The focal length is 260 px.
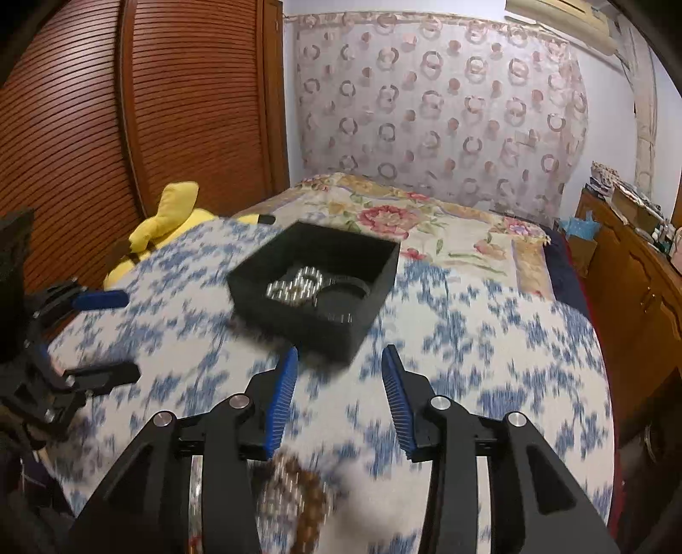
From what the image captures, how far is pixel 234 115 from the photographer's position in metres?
0.906

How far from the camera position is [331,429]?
6.84 inches

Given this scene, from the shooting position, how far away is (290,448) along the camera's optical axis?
161 mm

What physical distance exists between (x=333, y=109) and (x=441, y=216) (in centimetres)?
137.7

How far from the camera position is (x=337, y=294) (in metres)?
0.288

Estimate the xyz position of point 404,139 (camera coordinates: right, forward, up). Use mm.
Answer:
(484, 1704, 1110)

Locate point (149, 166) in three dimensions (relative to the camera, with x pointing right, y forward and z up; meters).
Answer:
(-0.641, 0.646, 0.407)

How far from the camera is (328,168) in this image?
210.6cm

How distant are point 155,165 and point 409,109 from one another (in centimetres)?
168.6

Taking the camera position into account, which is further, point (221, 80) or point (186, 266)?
point (221, 80)

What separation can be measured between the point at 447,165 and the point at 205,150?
1.619 m

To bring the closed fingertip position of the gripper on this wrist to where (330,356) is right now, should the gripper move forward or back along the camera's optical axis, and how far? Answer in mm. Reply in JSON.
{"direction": "forward", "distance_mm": 86}

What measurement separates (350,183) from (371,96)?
3.080ft

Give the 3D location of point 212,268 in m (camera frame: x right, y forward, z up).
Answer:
(-0.177, 0.335, 0.027)

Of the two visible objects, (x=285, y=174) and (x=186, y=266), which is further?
(x=285, y=174)

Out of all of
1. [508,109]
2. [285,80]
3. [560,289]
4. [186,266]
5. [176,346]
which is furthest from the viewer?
[285,80]

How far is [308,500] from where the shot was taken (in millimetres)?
119

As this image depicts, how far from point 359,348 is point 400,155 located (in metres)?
1.945

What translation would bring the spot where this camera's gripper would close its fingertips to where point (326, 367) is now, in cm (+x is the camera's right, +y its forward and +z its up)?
(-1.2, 8.8, -3.2)

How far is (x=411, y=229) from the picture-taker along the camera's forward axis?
1.005 m

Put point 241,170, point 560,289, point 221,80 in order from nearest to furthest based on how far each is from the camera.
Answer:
point 560,289
point 221,80
point 241,170

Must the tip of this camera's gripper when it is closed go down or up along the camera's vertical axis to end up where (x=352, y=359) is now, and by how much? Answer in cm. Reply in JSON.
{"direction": "down", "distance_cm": 2.3}

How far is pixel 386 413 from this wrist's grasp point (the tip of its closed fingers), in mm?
88

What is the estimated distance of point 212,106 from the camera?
782mm

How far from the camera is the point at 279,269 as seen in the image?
300 mm

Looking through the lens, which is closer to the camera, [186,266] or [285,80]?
[186,266]

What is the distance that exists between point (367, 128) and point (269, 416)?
2.127m
